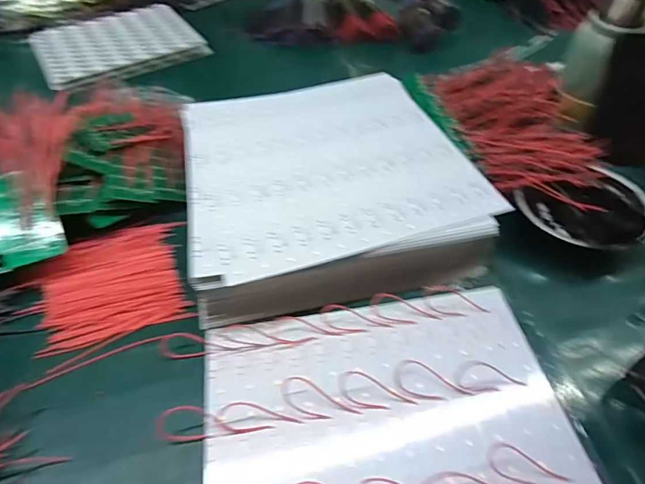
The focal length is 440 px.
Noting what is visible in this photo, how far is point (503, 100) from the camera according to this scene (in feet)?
1.652

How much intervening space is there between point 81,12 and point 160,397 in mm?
870

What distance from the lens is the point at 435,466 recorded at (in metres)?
0.328

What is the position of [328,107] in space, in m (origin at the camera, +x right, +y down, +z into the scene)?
(0.007, -0.164, 0.529)

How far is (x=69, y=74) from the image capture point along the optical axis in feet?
2.194

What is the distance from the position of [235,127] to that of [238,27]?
0.380 m

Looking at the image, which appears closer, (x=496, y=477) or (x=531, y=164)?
(x=496, y=477)

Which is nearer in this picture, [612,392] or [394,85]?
[612,392]

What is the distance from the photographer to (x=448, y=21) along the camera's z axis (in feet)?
2.510

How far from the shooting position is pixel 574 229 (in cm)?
45.5

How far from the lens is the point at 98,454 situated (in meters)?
0.334

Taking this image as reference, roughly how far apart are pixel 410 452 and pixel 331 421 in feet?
0.203

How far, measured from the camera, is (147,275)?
1.412ft

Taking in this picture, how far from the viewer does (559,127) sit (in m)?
0.500

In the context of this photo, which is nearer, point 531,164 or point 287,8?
point 531,164

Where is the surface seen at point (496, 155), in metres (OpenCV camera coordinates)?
(0.188, -0.094, 0.473)

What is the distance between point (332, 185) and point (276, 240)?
89 mm

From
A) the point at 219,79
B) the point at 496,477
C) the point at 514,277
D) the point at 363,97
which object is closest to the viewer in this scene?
the point at 496,477

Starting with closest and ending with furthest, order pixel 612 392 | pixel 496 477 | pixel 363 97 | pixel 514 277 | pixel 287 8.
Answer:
pixel 496 477 → pixel 612 392 → pixel 514 277 → pixel 363 97 → pixel 287 8

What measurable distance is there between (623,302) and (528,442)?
7.02 inches

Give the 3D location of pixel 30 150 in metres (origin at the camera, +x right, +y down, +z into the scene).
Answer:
(-0.291, -0.092, 0.431)

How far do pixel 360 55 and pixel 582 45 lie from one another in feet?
1.086

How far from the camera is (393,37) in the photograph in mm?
738
